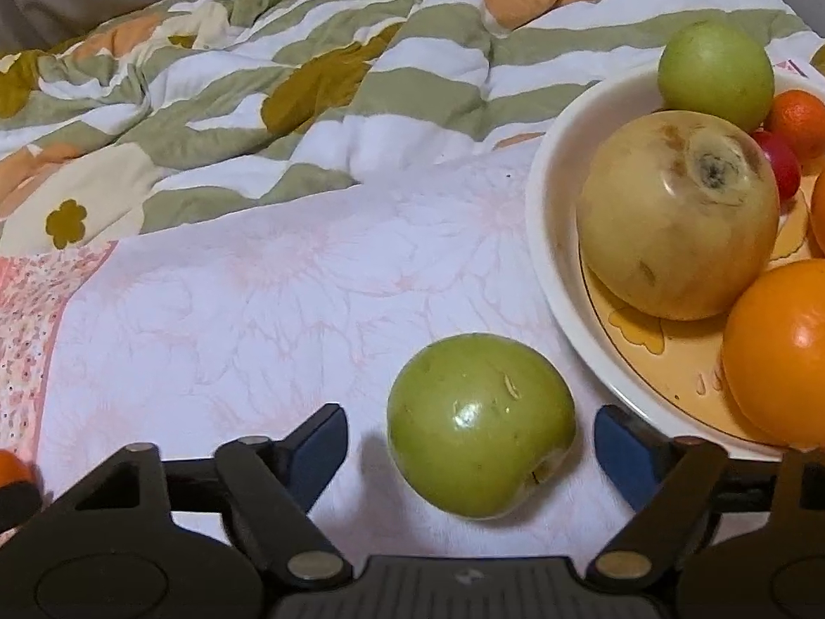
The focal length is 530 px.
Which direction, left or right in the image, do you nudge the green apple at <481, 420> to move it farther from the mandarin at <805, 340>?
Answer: left
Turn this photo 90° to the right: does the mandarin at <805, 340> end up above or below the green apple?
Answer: below
